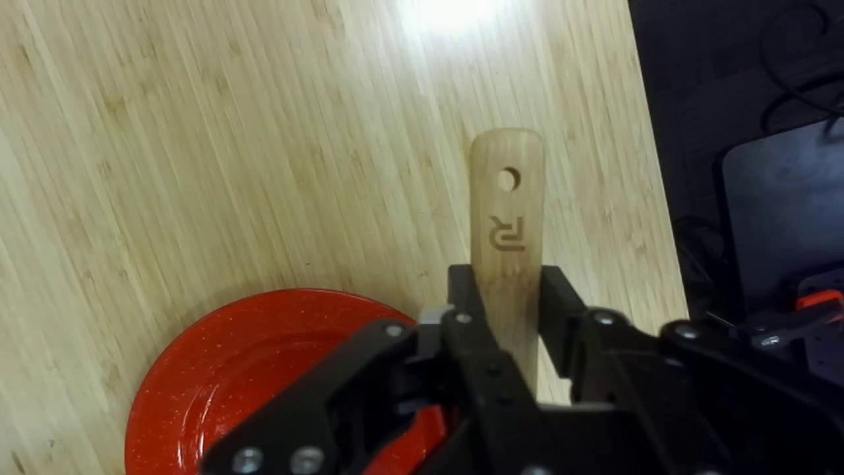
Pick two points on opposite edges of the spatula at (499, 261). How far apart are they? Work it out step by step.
True size ≈ 2.3 cm
Endpoints: (471, 262), (541, 260)
Apparent size = √((541 - 471)² + (262 - 260)²) = 70 px
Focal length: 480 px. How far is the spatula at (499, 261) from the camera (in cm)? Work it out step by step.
Distance from the camera = focal length · true size / apparent size = 480 · 2.3 / 70 = 15.8 cm
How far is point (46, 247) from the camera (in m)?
0.34
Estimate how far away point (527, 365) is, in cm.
9.9
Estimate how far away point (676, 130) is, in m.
1.20
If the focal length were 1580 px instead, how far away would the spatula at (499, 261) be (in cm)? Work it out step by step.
Distance from the camera = focal length · true size / apparent size = 1580 · 2.3 / 70 = 51.9 cm
